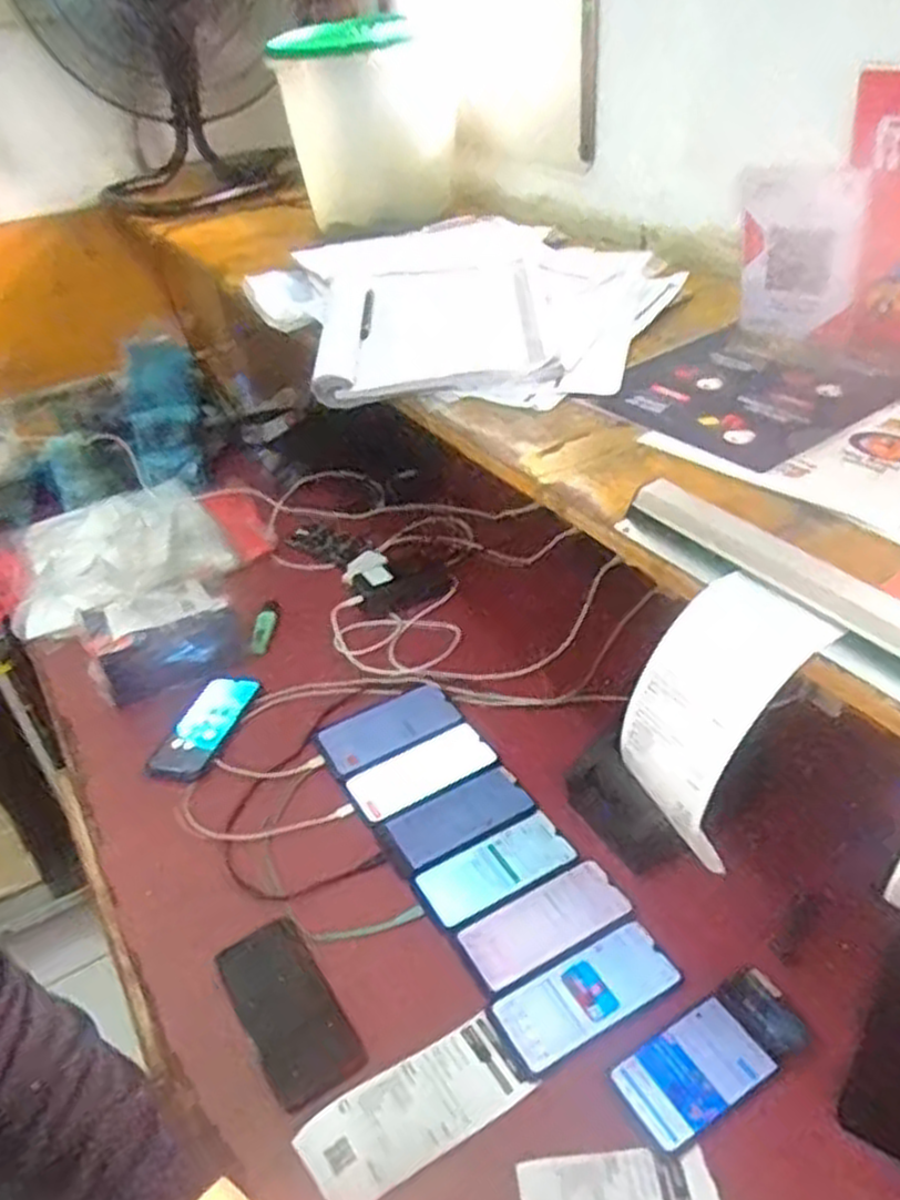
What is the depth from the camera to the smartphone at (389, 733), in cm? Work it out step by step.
Edge pixels: (325, 760), (448, 699)
Real size across the view ≈ 16.3 cm
Size in the image = √((448 - 325)² + (760 - 699)²) = 137 px
Focal length ≈ 870 px
Distance = focal length × real size / size in the image = 870 × 16.3 / 137 = 103.5 cm
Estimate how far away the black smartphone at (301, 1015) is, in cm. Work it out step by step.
Edge pixels: (242, 938), (330, 1092)
Real size across the view ≈ 15.5 cm
Size in the image = √((330 - 242)² + (1092 - 938)²) = 177 px
Distance = focal length × real size / size in the image = 870 × 15.5 / 177 = 76.2 cm
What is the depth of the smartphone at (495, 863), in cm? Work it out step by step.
Edge pixels: (427, 907), (560, 833)
Real size across the view ≈ 15.1 cm
Size in the image = √((560 - 427)² + (907 - 833)²) = 152 px
Distance = focal length × real size / size in the image = 870 × 15.1 / 152 = 86.4 cm
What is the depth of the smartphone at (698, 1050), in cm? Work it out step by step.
Edge pixels: (636, 1117), (784, 999)
Real size across the view ≈ 15.4 cm
Size in the image = √((784 - 636)² + (1117 - 999)²) = 189 px
Distance = focal length × real size / size in the image = 870 × 15.4 / 189 = 70.9 cm
